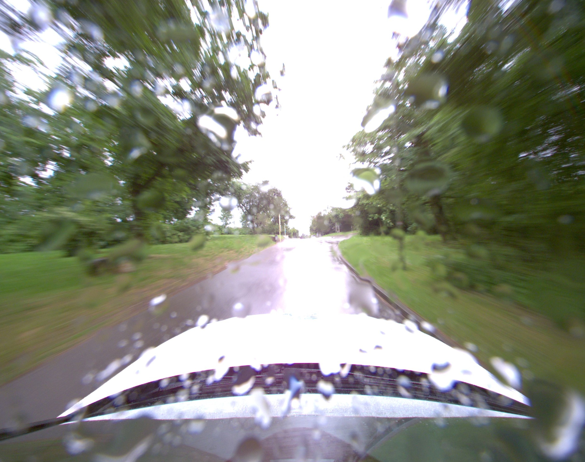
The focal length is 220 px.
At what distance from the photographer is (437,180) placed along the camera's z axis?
31.2ft

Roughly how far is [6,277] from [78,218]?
14.4 ft

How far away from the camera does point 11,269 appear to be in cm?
651

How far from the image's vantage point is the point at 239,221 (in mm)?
49231

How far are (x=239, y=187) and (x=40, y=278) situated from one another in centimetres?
1669

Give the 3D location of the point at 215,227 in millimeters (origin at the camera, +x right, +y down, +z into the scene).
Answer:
(-15853, -488, 42871)

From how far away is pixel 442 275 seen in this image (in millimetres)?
4642

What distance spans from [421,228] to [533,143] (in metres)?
18.0

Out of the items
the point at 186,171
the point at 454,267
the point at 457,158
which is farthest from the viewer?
the point at 186,171

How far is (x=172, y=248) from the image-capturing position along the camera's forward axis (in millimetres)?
11455

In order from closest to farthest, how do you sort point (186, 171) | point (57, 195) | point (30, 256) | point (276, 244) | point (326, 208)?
1. point (186, 171)
2. point (30, 256)
3. point (57, 195)
4. point (276, 244)
5. point (326, 208)

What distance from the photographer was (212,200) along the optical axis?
2344 centimetres

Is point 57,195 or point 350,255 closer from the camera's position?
point 350,255

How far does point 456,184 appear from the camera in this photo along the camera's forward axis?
784 cm

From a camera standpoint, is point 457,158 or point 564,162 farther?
point 457,158

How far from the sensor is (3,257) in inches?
347

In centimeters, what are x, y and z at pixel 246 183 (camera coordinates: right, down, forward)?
(-552, -507, 2417)

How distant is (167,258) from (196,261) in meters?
1.12

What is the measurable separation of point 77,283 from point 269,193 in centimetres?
2109

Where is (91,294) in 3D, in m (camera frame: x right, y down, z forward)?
(-4.15, 1.30, 4.42)

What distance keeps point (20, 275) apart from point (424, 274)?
33.2 ft

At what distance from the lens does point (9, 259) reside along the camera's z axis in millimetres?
8489
